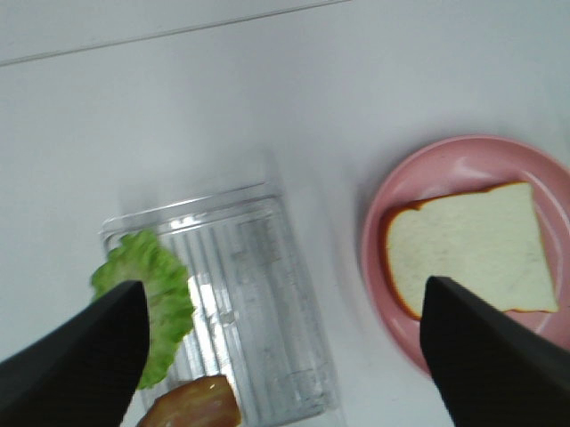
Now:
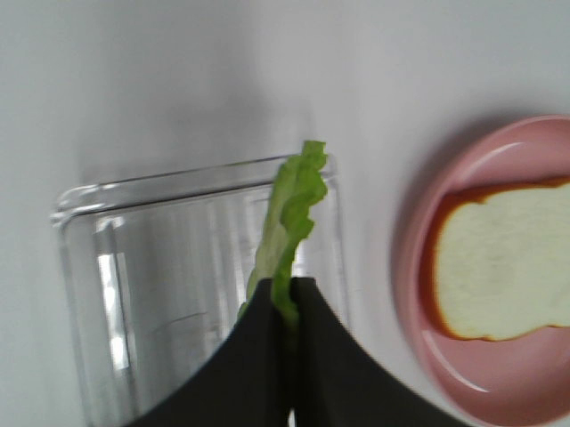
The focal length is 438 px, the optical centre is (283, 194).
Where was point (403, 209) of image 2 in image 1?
[364, 221]
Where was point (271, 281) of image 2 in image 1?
on the gripper
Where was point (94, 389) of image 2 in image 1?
hidden
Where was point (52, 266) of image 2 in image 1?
hidden
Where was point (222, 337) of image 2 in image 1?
[228, 326]
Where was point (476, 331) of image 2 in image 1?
hidden
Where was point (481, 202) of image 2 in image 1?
[418, 208]
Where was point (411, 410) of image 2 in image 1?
on the gripper
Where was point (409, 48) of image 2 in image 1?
[351, 100]
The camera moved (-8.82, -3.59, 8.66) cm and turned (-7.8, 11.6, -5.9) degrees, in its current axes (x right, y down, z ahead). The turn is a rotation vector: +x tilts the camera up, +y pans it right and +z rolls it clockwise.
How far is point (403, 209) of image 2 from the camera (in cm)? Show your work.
Same point in image 1: (364, 221)
Lens distortion: small
Without the rotation = (364, 221) rotated by (7.8, -11.6, 5.9) degrees = (274, 165)
Disparity in x = 274 - 403 = -129 px
Pixels from centre = 274 - 283 = -9 px
Depth = (focal length * move right - pixels from centre * move ahead) / disparity = (438 * (-8.82) - (-9) * 8.66) / (-129) = (-3863.16 - (-77.94)) / (-129) = -3785.22 / (-129) = 29.3 cm
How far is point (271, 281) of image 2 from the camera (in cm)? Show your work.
Same point in image 1: it moves with the camera, so can't triangulate
Estimated depth: about 11.5 cm
